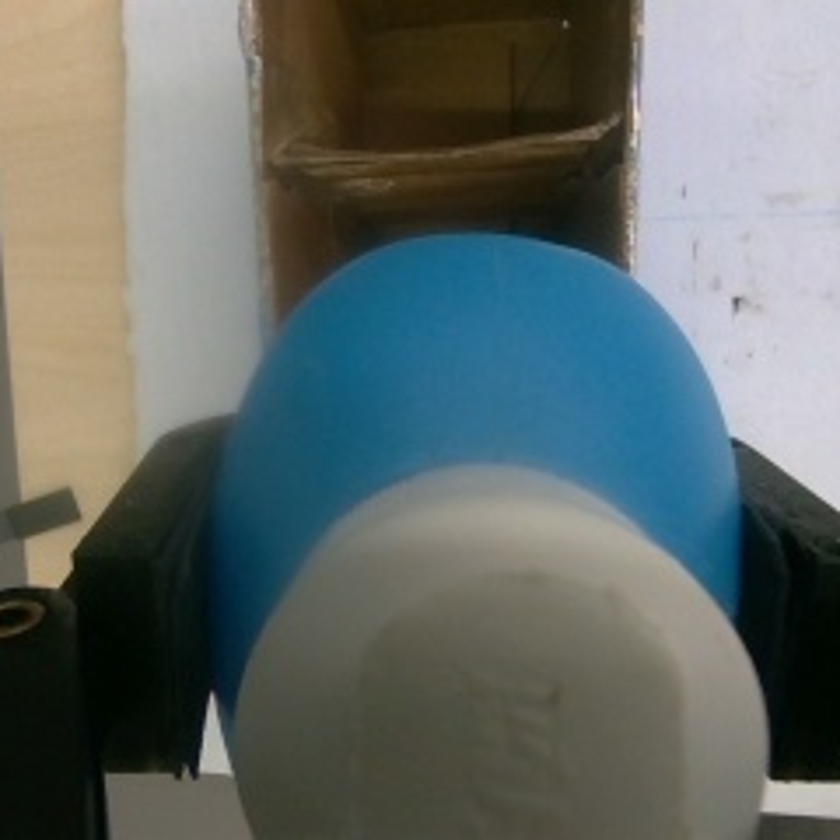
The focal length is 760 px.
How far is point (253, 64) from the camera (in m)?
0.209
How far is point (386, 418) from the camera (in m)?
0.076
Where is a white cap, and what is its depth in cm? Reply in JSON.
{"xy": [502, 691], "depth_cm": 5.6}
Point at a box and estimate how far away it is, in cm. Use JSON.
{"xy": [442, 106], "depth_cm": 35.1}
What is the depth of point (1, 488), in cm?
107.7
